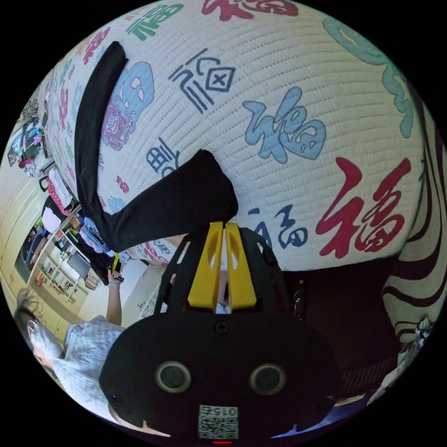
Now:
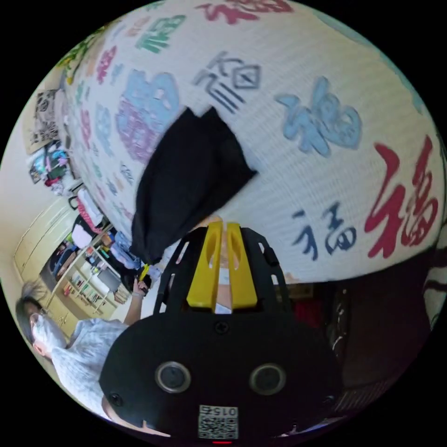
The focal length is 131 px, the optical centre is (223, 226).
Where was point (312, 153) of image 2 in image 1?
[270, 159]
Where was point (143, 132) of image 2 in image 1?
[116, 119]
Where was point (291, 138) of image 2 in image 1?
[252, 143]
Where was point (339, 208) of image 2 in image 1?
[291, 210]
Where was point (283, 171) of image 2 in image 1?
[241, 172]
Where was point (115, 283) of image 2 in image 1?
[85, 268]
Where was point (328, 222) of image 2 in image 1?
[281, 221]
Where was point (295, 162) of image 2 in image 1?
[253, 166]
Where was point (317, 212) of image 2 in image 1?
[271, 211]
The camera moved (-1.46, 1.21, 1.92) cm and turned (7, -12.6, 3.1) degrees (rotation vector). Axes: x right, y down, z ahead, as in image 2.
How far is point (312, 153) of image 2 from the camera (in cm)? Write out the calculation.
In image 1: (270, 159)
Lens distortion: too large to triangulate
Depth by eye ≈ 10.1 cm
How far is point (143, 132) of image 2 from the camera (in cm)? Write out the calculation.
In image 1: (116, 119)
Lens distortion: too large to triangulate
Depth by eye ≈ 16.5 cm
